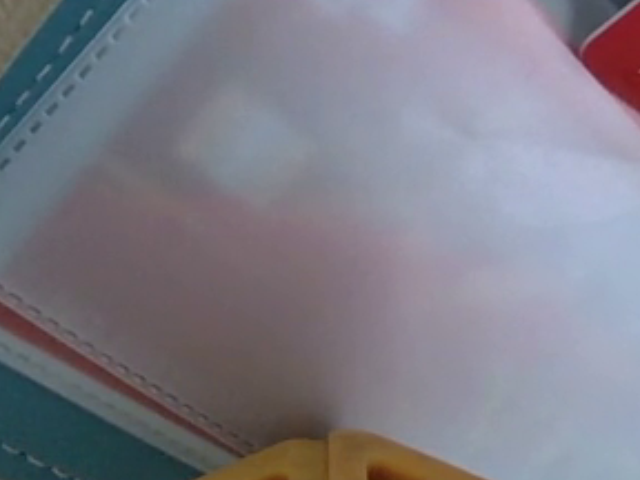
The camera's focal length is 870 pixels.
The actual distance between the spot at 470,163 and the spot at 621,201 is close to 0.02 metres.
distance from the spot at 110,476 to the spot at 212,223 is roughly 0.03 metres
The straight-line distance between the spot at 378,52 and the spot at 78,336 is 0.04 metres.
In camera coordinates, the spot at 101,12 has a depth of 0.08 metres.
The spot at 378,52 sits 0.08 metres from the camera.
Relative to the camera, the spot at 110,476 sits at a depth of 0.09 metres.
